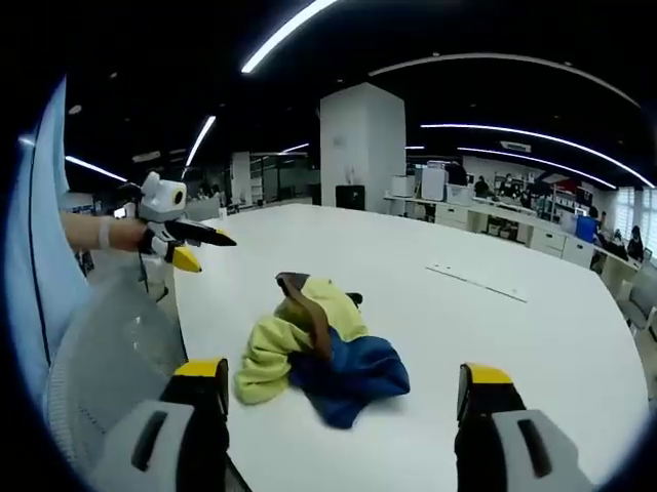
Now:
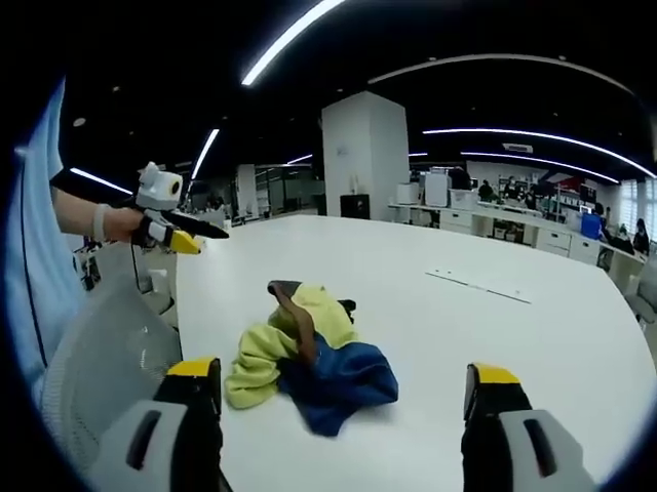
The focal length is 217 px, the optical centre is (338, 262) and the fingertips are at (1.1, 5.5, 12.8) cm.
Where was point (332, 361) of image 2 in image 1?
[347, 355]
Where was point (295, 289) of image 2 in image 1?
[303, 282]
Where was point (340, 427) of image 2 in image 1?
[354, 420]
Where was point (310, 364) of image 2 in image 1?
[327, 358]
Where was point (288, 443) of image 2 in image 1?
[301, 437]
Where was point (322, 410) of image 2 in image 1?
[337, 403]
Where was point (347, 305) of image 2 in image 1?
[355, 299]
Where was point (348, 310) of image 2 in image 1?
[356, 303]
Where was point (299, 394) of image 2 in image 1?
[311, 387]
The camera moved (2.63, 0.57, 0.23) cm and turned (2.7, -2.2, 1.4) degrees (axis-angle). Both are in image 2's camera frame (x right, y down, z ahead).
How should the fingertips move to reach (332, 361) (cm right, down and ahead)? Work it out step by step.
In image 1: (347, 355)
Lens distortion: small
Corrected for the turn = (347, 355) rotated by (-2.7, 2.2, -1.4) degrees = (358, 367)
Disparity in x = 358 - 332 = 26 px
Pixels from centre = 358 - 338 = 20 px
Depth = (focal length * move right - pixels from centre * move ahead) / disparity = (217 * 2.63 - 20 * 0.23) / 26 = (570.71 - 4.6) / 26 = 566.11 / 26 = 21.8 cm
Right of the camera: about -0.7 cm
Down from the camera: about 10.7 cm
Offset = (right, down, depth) - fingertips = (-0.7, 10.7, 21.8) - (1.1, 5.5, 12.8) = (-1.8, 5.2, 9.0) cm
Is that point where the fingertips would close? no
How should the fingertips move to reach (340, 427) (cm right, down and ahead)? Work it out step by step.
In image 1: (354, 420)
Lens distortion: too large to triangulate
Depth: about 17.3 cm
Right of the camera: about 0.1 cm
Down from the camera: about 16.7 cm
Offset = (right, down, depth) - fingertips = (0.1, 16.7, 17.3) - (1.1, 5.5, 12.8) = (-1.0, 11.2, 4.5) cm
Is that point where the fingertips would close? no
